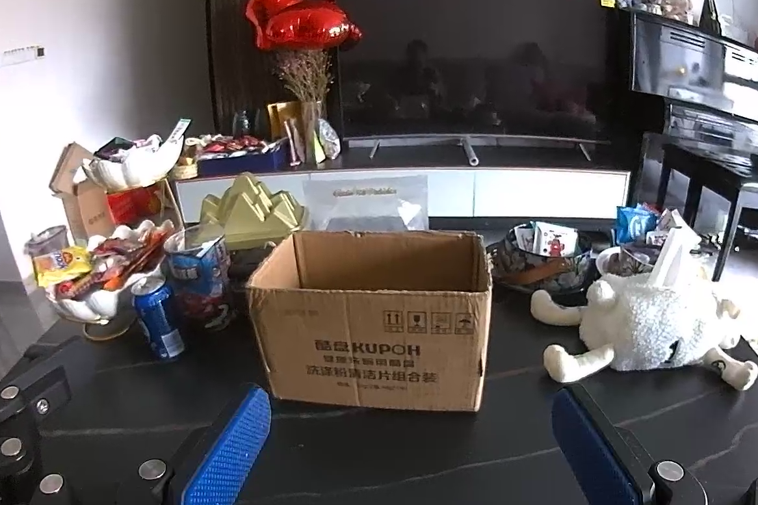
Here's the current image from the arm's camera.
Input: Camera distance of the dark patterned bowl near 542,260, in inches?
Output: That's 23.0 in.
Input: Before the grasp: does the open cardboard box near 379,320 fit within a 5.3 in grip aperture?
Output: Nope
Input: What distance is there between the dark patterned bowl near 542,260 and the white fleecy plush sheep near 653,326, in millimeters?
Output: They're about 210 mm apart.
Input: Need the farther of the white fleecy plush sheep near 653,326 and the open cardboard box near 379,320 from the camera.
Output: Farther: the white fleecy plush sheep
